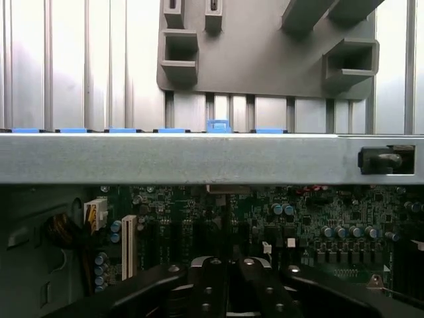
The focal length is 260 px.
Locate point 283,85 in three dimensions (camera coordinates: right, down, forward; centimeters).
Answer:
(7.0, -7.5, 25.4)

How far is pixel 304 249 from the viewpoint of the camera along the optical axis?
0.22 meters

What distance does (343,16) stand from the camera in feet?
0.83

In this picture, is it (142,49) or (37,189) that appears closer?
(37,189)

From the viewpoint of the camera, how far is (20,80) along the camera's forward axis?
0.822 feet

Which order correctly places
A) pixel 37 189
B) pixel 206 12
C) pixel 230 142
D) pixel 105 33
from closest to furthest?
pixel 230 142, pixel 37 189, pixel 206 12, pixel 105 33

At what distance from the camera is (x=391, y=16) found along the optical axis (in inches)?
10.18

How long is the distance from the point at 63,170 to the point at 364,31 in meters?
0.29

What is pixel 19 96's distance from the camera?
25.1cm

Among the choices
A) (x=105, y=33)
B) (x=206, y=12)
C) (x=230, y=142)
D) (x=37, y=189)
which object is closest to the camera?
(x=230, y=142)

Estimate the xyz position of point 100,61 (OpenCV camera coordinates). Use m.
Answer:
(-0.108, -0.099, 0.253)

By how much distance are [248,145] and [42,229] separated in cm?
16.3

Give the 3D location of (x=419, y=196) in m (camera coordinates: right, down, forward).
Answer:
(0.193, 0.032, 0.240)

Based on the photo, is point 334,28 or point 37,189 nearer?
point 37,189

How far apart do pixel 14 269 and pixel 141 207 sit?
103 mm

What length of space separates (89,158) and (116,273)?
0.623ft

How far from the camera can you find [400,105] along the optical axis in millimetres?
258

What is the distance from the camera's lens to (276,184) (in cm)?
8.9

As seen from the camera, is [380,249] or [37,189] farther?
[380,249]

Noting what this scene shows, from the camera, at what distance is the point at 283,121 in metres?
0.26

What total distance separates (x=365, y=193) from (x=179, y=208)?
17.3cm

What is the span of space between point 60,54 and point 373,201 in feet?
1.08

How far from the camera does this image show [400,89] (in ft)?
0.85
